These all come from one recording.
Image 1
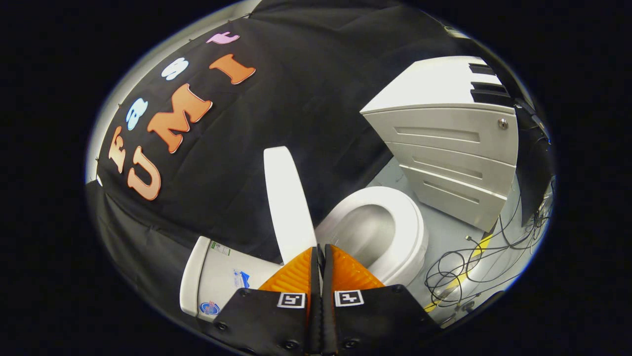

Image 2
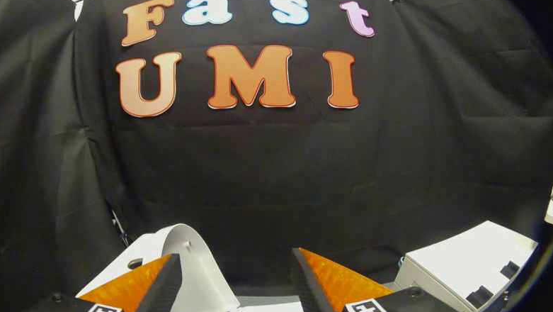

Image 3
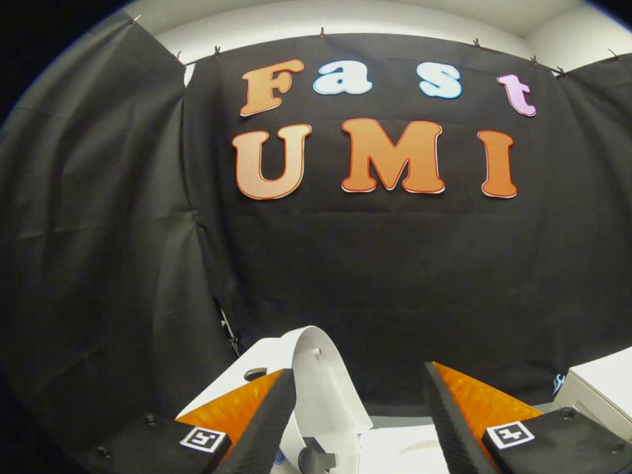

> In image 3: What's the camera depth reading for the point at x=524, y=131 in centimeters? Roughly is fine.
91 cm.
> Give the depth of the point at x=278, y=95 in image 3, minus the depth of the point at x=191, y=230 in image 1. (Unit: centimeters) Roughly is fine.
26 cm.
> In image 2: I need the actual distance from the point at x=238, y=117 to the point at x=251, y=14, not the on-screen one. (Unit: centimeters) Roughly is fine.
65 cm.
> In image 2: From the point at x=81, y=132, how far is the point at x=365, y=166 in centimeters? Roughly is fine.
142 cm.
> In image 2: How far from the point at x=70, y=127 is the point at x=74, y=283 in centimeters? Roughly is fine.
83 cm.
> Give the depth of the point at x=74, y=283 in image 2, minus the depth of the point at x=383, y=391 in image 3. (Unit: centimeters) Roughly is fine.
-48 cm.
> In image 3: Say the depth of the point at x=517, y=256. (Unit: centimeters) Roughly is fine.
90 cm.
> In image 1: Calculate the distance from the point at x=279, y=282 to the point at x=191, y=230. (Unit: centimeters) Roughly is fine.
117 cm.
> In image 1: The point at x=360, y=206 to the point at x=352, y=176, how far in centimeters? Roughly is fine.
69 cm.
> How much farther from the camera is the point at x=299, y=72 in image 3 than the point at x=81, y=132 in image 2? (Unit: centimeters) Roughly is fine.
28 cm.
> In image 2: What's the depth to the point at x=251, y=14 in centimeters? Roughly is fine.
100 cm.
